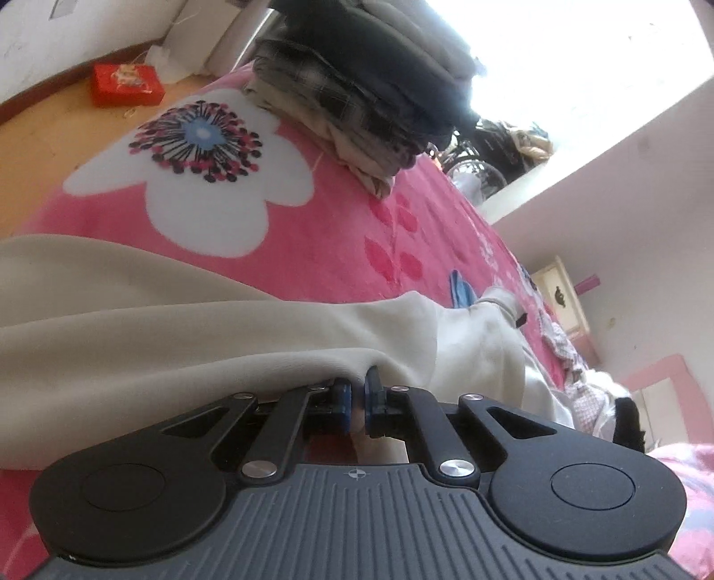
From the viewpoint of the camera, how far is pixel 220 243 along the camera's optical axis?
0.21 metres

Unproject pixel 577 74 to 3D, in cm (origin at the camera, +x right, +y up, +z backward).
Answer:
(160.4, 164.2, -172.0)

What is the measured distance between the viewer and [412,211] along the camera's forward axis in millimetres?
489

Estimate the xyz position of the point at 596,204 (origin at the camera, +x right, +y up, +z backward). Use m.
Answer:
(1.256, 0.485, -1.443)

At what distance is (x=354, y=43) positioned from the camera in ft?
0.92

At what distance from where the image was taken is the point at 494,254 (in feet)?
2.30

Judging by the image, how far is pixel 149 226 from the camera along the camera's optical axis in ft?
0.60

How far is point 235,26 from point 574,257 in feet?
6.48

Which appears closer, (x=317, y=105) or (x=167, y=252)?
(x=167, y=252)

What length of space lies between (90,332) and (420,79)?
0.37 m

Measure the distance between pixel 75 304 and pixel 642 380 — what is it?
1.90 m

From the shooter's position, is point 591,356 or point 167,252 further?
point 591,356

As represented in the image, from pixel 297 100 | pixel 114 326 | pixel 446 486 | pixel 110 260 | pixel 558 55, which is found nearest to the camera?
pixel 446 486

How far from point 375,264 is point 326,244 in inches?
2.59

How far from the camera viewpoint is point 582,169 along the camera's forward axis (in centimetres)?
137.5

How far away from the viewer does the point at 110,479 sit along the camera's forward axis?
49mm

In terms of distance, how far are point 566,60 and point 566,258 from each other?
5.181 ft

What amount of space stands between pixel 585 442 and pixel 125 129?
3.395 ft

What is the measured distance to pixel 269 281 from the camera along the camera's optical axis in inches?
9.13

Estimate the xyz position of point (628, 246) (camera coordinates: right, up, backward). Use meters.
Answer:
(1.552, 0.281, -1.505)

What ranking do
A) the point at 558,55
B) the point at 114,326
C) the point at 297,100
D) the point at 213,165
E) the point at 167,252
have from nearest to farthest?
the point at 114,326
the point at 167,252
the point at 213,165
the point at 297,100
the point at 558,55

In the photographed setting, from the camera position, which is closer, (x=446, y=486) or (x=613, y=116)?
(x=446, y=486)

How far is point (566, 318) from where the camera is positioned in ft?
4.58
